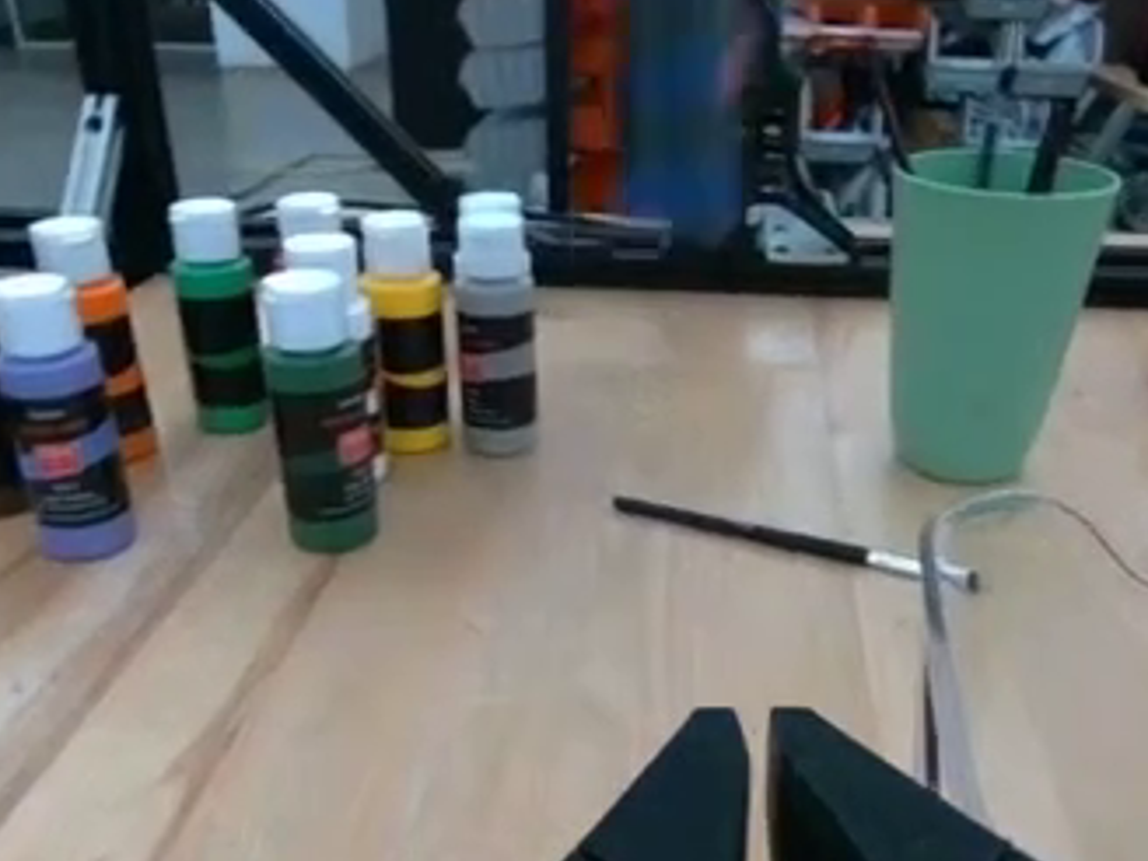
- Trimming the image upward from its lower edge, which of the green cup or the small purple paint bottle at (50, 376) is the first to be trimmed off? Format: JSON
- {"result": "the small purple paint bottle"}
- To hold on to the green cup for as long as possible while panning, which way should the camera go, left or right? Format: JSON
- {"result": "right"}
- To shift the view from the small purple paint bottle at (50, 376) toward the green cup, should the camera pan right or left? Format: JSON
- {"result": "right"}
